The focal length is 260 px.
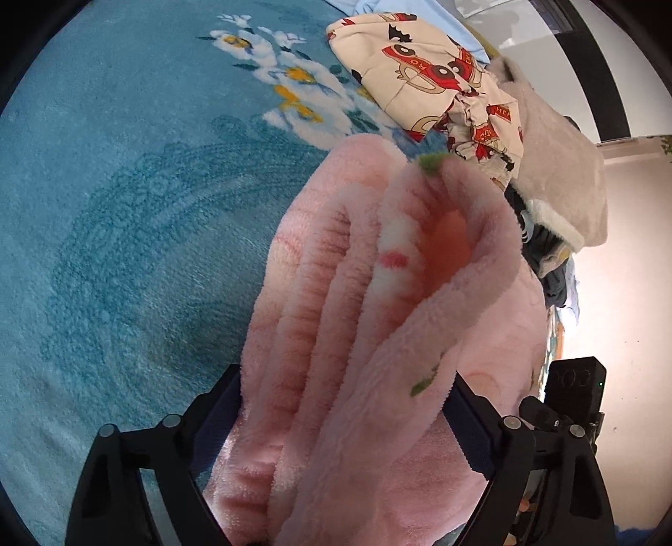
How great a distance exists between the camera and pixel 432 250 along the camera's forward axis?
0.074 m

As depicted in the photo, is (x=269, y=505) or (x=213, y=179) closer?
(x=269, y=505)

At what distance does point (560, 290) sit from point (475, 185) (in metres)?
0.554

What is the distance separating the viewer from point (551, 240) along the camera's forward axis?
35.8 centimetres

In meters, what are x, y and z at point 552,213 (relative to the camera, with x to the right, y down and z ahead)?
(0.331, -0.128, 0.286)

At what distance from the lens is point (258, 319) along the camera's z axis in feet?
0.344

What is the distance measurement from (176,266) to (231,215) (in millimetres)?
38

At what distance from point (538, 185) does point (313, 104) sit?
1.081 feet

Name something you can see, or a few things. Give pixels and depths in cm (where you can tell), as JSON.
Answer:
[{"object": "folded pink fleece garment", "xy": [378, 294]}, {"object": "blue floral blanket", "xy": [126, 210], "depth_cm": 8.6}]

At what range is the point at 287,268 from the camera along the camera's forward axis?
0.335 feet

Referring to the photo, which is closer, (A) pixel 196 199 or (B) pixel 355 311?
(B) pixel 355 311

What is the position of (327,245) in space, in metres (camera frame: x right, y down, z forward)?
(-0.004, -0.018, 0.092)

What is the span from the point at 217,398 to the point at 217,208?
0.089 meters

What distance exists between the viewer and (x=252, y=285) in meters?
0.123

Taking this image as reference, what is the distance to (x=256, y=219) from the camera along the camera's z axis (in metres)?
0.126

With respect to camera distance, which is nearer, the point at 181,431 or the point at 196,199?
the point at 181,431

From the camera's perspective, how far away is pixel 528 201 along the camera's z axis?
0.948 ft

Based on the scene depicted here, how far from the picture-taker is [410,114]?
192 millimetres
